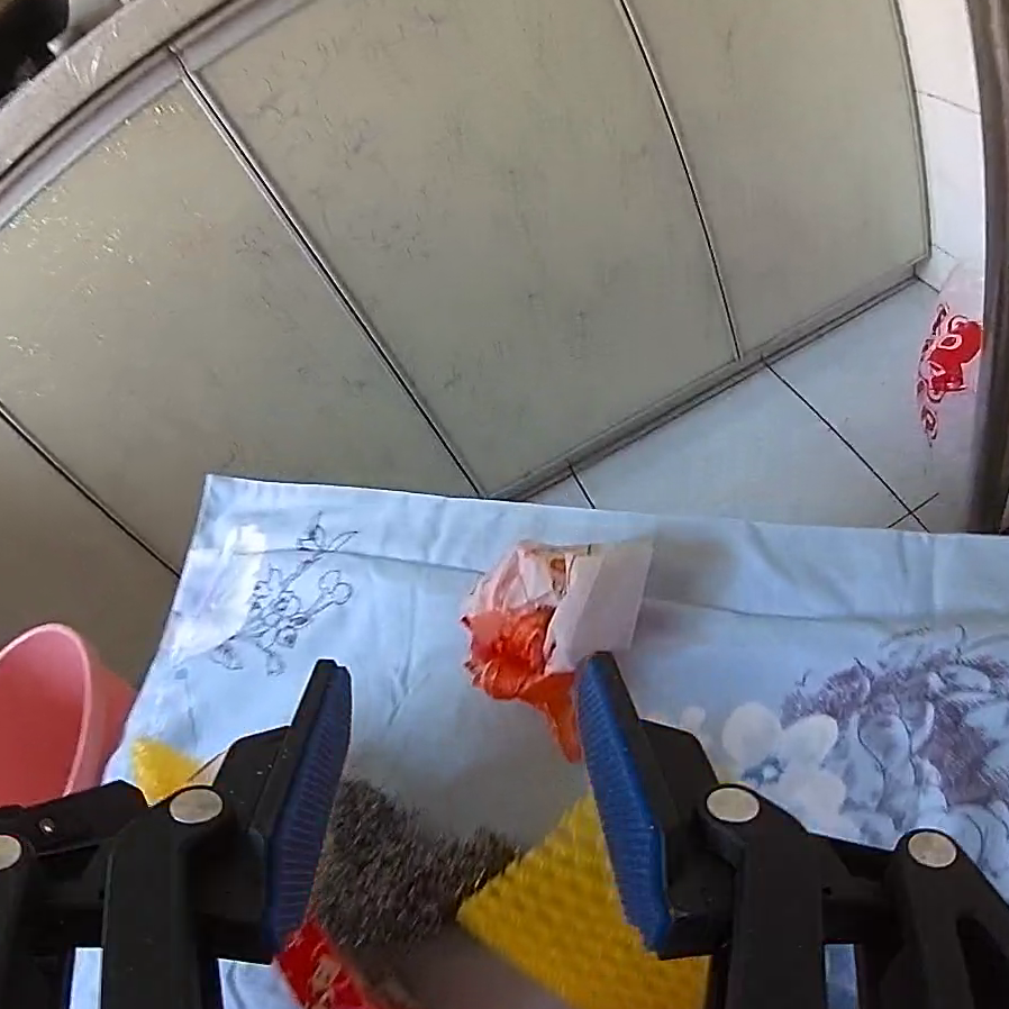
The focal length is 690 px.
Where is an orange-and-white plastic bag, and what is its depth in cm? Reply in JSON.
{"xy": [544, 610], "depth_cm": 21.2}
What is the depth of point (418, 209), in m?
0.647
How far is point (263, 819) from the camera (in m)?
0.077
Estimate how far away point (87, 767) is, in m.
0.315
